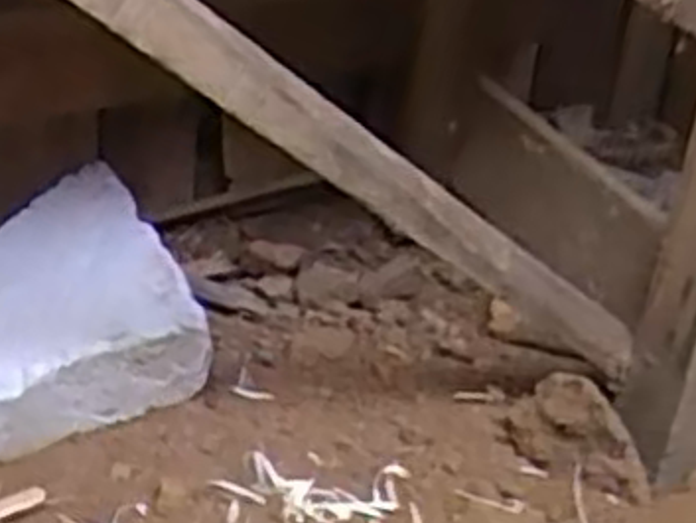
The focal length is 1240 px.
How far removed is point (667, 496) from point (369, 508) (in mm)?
188

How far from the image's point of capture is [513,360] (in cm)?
95.9

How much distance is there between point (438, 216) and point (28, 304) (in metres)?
0.324

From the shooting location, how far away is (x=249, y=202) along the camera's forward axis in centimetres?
107.7

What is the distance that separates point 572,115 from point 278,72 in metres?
0.610

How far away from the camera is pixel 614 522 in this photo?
801mm

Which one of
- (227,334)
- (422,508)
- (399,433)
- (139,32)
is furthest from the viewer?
(227,334)

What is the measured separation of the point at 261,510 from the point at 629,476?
23.7cm

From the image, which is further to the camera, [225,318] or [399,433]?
[225,318]

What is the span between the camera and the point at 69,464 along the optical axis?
2.741 feet

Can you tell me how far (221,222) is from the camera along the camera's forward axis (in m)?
1.095

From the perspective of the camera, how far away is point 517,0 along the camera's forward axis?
0.956 m

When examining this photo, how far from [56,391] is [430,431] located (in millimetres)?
258

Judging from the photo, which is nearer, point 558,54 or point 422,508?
point 422,508

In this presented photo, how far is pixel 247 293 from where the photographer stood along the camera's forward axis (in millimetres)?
1000

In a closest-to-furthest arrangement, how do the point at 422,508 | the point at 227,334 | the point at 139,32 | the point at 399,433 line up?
the point at 139,32
the point at 422,508
the point at 399,433
the point at 227,334

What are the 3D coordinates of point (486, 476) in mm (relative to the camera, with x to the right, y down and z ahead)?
(86, 135, 802)

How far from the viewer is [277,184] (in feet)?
3.475

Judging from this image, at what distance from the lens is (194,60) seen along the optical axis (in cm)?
56.7

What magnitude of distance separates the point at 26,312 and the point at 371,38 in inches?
14.58

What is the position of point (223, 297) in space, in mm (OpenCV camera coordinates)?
(-100, 28, 989)

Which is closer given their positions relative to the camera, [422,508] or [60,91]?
[422,508]

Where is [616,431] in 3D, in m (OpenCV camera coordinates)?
(0.168, 0.107, 0.811)
